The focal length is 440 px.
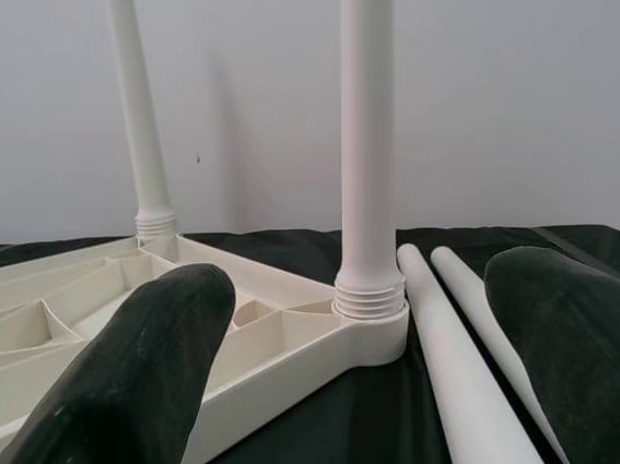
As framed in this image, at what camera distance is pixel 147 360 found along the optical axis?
64 millimetres

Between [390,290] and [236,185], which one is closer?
[390,290]

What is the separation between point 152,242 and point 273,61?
27.6 centimetres

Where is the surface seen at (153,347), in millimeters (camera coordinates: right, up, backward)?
(-23, -17, -66)

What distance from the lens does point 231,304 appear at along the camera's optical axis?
101 millimetres

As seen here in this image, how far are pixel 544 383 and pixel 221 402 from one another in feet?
0.556

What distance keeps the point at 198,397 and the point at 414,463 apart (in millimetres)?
153

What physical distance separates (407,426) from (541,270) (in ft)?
0.544

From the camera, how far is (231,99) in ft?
1.915

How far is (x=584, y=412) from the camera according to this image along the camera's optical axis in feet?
0.218

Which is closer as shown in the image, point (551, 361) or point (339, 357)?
point (551, 361)

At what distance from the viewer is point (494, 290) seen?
95 mm

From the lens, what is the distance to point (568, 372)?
70 millimetres

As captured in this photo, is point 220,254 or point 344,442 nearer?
point 344,442

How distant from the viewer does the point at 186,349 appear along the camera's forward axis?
0.248ft

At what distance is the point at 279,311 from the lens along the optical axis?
30.2cm

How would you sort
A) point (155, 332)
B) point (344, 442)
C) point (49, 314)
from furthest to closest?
point (49, 314) > point (344, 442) > point (155, 332)

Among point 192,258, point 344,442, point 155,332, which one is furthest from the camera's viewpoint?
point 192,258

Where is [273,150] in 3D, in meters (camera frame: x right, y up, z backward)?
(-0.048, 0.111, -0.595)

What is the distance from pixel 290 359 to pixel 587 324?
19.1cm

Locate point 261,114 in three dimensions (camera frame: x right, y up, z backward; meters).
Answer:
(-0.064, 0.157, -0.584)

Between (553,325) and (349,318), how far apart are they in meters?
0.208

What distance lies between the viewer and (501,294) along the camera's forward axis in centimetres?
9.2
